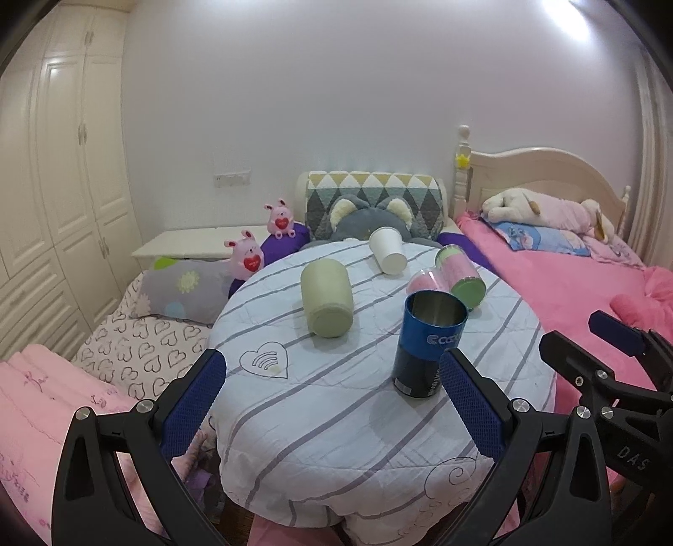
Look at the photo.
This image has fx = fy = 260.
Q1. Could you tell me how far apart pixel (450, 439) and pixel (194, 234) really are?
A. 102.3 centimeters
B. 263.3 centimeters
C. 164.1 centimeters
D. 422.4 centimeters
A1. C

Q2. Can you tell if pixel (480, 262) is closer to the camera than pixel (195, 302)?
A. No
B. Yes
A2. B

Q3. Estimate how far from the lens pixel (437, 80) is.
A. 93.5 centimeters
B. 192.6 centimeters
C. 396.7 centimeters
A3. A

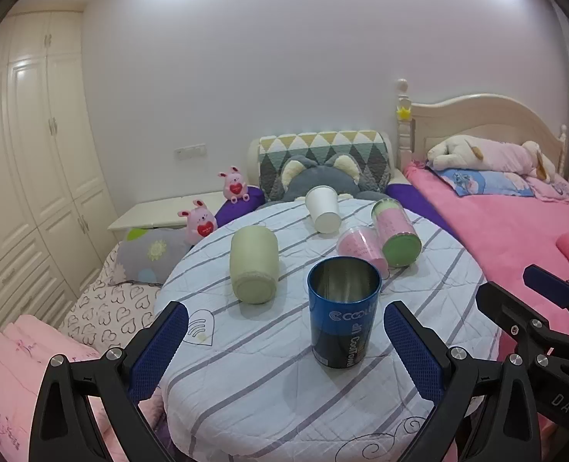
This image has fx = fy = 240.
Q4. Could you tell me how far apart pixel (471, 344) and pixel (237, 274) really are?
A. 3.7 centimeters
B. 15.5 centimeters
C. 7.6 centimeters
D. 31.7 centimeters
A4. D

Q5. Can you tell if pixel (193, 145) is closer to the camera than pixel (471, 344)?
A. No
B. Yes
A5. A

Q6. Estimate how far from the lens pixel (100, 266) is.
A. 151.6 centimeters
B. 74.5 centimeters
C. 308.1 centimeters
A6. A

